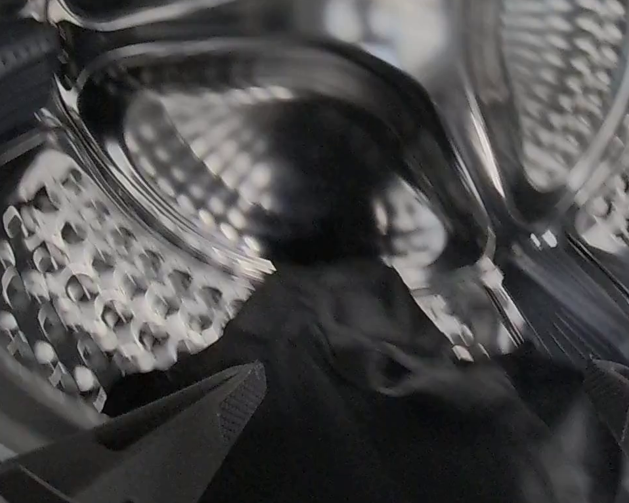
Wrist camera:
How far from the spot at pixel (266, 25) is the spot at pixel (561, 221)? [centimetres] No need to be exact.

28 cm

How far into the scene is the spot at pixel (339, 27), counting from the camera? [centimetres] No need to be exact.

20 cm

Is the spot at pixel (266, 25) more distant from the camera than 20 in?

no

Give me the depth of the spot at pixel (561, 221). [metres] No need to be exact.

0.24 m

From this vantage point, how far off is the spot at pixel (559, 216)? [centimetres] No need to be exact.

24 cm

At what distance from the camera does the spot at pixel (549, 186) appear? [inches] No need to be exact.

10 in

